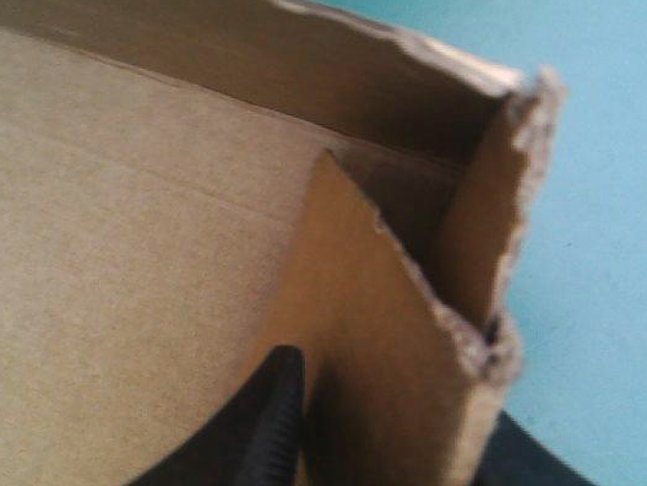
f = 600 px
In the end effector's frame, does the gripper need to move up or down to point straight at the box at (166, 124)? up
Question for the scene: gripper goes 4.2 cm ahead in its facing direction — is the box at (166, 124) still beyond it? yes
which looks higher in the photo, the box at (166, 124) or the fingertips the box at (166, 124)
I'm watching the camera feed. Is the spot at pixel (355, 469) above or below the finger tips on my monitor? below
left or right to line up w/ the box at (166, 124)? left
